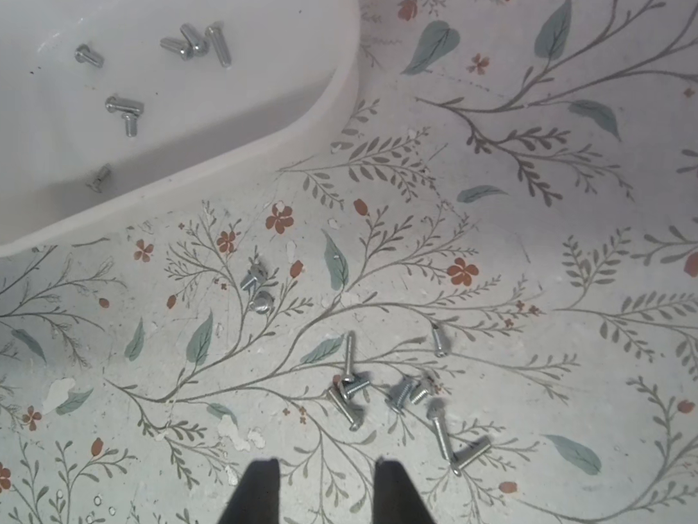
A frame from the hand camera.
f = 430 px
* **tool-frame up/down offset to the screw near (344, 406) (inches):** down 4
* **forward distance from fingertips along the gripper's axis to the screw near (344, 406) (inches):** 4
